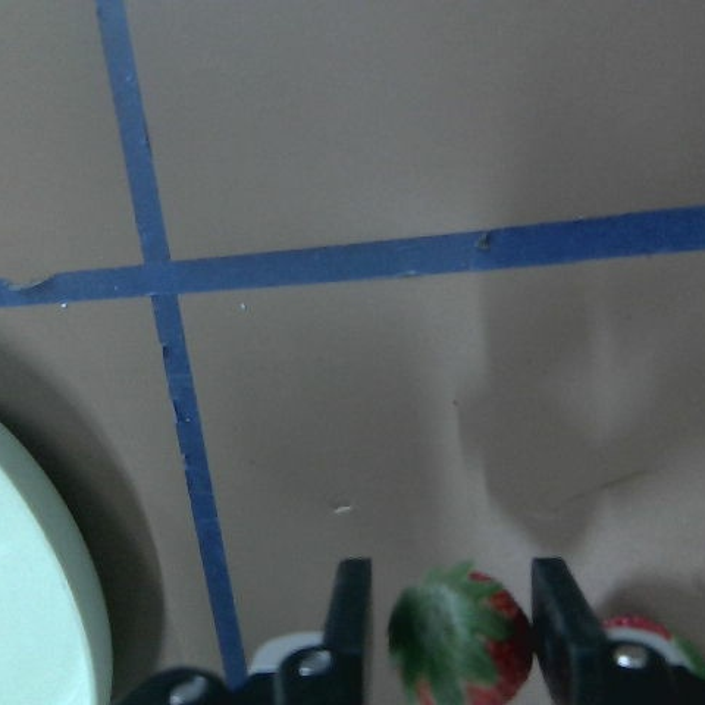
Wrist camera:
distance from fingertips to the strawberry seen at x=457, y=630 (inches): 0.8
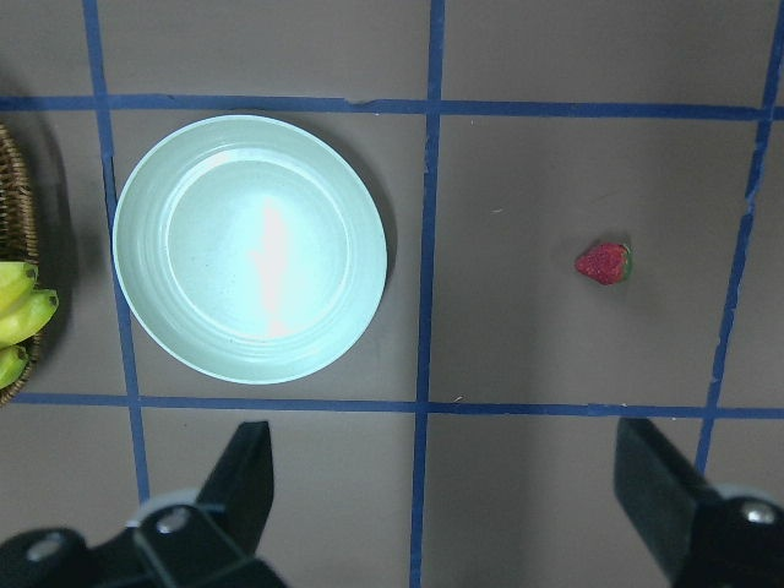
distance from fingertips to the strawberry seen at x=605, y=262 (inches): 11.5
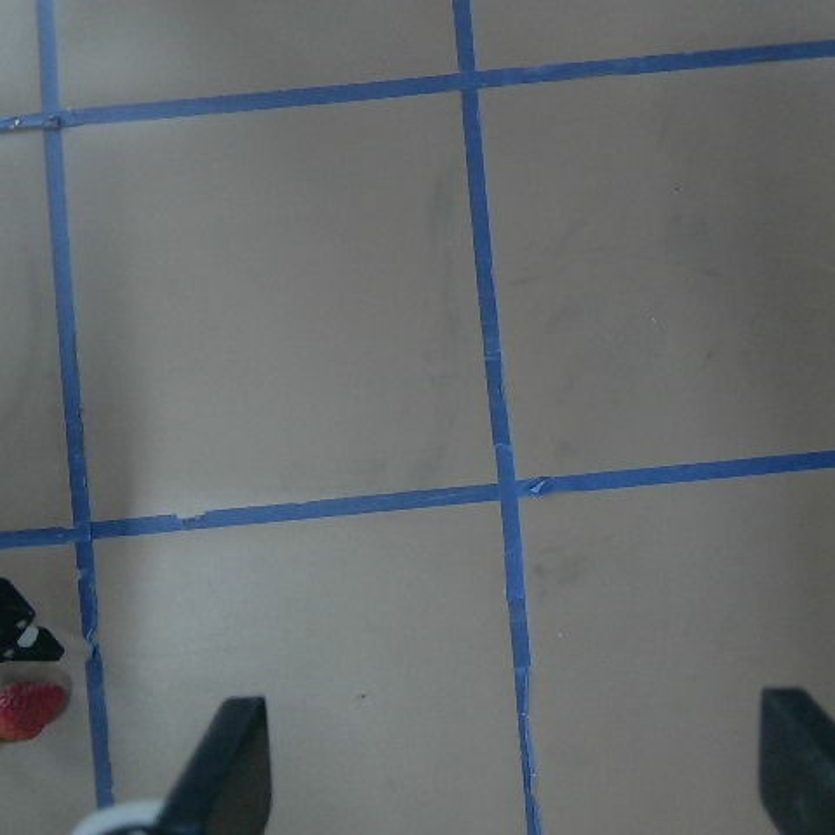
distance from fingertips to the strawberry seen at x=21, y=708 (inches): 14.8
